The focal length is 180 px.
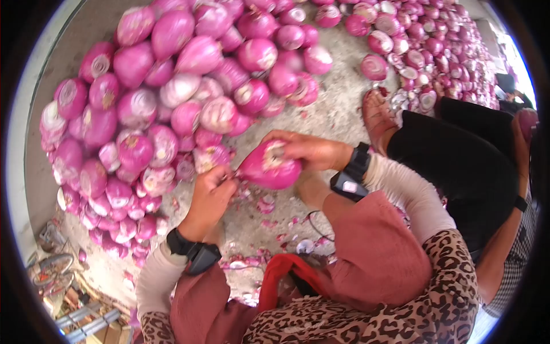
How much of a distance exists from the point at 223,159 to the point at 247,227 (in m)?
0.26

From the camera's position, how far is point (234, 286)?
0.66m

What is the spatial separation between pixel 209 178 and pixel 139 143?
16.0cm

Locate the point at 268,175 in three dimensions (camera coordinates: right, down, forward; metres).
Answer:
(-0.009, 0.005, 0.266)

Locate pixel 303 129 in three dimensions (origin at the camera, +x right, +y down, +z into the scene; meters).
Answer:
(0.080, -0.119, 0.475)

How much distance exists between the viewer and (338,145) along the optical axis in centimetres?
28.0

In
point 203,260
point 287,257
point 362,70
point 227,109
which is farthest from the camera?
point 362,70

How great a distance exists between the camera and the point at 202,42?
0.21 metres

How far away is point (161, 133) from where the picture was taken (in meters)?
0.28

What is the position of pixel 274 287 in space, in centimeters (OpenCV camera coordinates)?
(-0.2, 25.0, 32.4)

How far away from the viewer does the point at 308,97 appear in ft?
1.27

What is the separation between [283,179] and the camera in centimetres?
26.9

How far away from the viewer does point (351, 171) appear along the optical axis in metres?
0.28

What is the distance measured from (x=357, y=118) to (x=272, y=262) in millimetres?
471

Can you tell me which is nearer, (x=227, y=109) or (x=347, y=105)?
(x=227, y=109)

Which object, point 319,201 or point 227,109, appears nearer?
point 227,109

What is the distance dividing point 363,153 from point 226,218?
1.450 feet

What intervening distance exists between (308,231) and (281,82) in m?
0.49

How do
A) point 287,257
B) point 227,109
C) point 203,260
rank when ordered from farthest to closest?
point 287,257 > point 227,109 > point 203,260

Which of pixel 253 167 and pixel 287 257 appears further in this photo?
pixel 287 257

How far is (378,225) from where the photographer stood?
0.663ft

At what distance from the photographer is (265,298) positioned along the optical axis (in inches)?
11.57

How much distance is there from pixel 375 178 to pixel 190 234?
318 millimetres
